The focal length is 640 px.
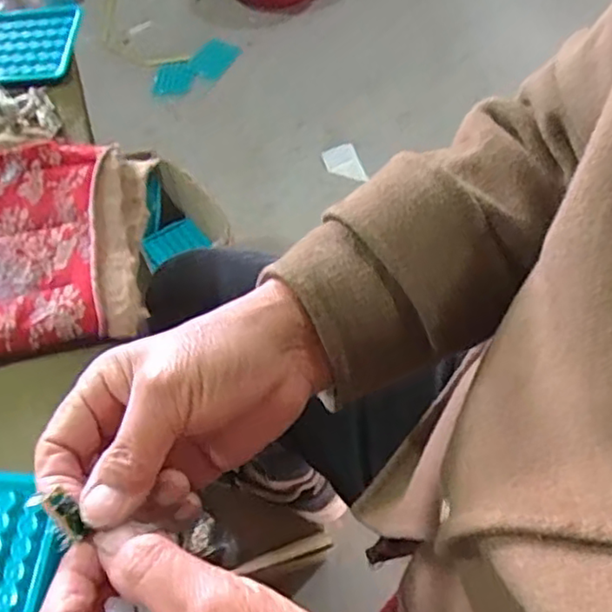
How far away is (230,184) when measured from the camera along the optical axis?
1.352 m

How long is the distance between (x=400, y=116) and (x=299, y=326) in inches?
50.89

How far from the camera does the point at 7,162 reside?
0.445 metres

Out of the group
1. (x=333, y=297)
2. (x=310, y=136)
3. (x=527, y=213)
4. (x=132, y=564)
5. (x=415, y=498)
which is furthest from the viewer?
(x=310, y=136)

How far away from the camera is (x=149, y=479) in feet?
0.782

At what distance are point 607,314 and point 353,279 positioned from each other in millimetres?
107

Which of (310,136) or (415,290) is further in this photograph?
(310,136)

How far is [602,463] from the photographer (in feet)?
0.739

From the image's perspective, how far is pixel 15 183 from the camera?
0.440 metres

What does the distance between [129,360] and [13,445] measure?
14.0cm

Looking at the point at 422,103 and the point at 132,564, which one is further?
the point at 422,103

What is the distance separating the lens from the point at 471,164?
32.8cm

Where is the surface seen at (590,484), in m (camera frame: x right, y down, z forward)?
(0.098, 0.062, 0.223)

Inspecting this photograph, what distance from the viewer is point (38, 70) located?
0.525m

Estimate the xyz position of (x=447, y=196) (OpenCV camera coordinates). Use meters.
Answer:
(0.064, -0.049, 0.300)

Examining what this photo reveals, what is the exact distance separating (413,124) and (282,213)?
14.21 inches

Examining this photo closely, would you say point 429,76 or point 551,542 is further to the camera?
point 429,76

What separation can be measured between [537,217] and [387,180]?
2.85 inches

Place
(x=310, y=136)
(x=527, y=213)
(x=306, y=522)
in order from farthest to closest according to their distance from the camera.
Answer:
(x=310, y=136) > (x=306, y=522) > (x=527, y=213)

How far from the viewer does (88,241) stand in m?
0.411

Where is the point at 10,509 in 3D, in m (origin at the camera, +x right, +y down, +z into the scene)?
(-0.152, 0.105, 0.314)

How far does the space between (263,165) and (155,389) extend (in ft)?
3.922

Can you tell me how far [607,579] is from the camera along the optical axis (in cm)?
19.7
